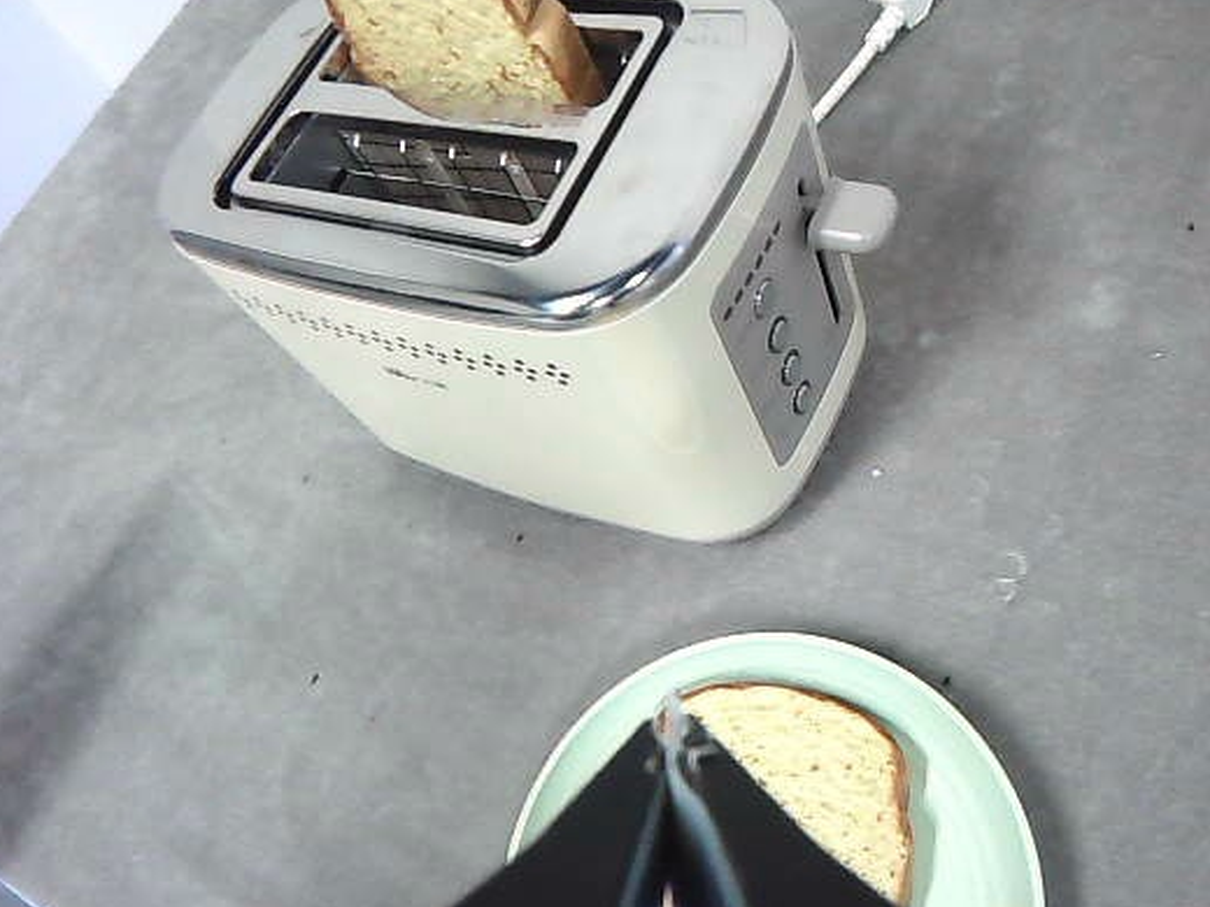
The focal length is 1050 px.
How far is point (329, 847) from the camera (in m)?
0.477
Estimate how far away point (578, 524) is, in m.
0.513
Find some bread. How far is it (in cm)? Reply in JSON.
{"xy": [501, 56], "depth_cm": 38.6}
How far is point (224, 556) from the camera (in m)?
0.579
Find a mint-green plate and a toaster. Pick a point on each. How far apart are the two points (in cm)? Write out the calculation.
Mint-green plate: at (976, 873), depth ≈ 38.2 cm
Toaster: at (589, 312), depth ≈ 33.0 cm
Difference in the image plane ≈ 23.6 cm
Depth difference = 38.2 - 33.0 = 5.2 cm
Distance = √(difference in the image plane² + depth difference²) = √(23.6² + 5.2²) = 24.2 cm
